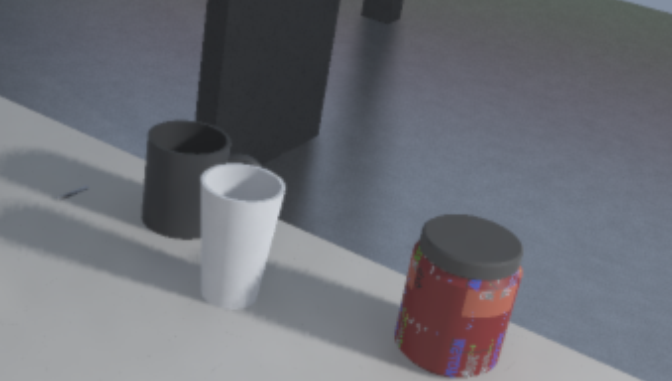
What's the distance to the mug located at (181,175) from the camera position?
88.1 centimetres, roughly.

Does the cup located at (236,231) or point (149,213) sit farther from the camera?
Looks like point (149,213).

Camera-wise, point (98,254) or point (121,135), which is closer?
Point (98,254) is closest.

